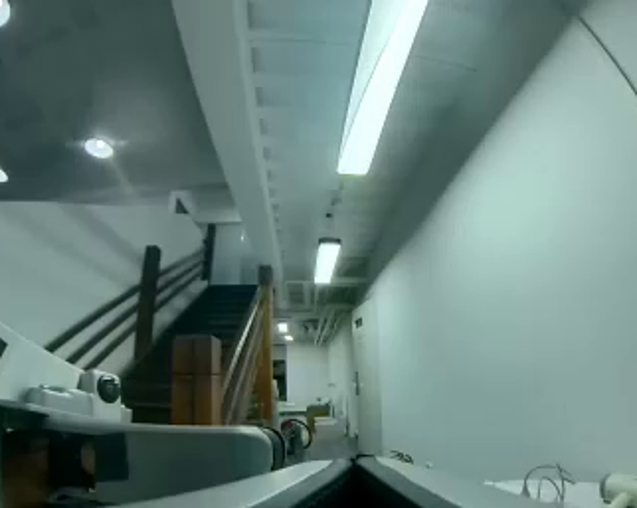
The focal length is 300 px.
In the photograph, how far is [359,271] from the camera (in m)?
3.679

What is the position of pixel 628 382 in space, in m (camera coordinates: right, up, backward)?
(0.789, -0.302, -0.475)

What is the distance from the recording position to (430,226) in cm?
185.9

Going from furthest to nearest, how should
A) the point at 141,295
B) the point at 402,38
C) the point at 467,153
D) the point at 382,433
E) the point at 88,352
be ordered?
the point at 141,295 → the point at 382,433 → the point at 88,352 → the point at 467,153 → the point at 402,38

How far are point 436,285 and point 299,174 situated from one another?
123.8 centimetres

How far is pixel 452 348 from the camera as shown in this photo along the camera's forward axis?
4.817 feet

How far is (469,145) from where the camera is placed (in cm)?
139.1

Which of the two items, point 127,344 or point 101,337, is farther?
point 127,344

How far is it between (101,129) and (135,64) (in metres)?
0.787

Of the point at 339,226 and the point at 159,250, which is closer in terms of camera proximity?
the point at 339,226

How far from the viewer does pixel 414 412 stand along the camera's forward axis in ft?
6.199

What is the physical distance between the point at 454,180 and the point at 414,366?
1.302m

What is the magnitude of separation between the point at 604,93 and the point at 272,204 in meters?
2.227

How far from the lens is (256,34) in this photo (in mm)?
1248

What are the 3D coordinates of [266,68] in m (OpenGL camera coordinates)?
(-0.275, 0.931, -1.418)

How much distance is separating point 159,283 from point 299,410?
2.761m

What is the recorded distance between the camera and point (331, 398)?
429.6cm

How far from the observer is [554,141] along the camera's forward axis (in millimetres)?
822

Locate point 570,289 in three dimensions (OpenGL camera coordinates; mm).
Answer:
(779, -86, -730)

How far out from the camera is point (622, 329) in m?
0.529

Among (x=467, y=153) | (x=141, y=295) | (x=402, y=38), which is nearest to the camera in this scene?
(x=402, y=38)

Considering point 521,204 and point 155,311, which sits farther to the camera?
point 155,311

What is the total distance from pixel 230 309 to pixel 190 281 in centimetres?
68.5
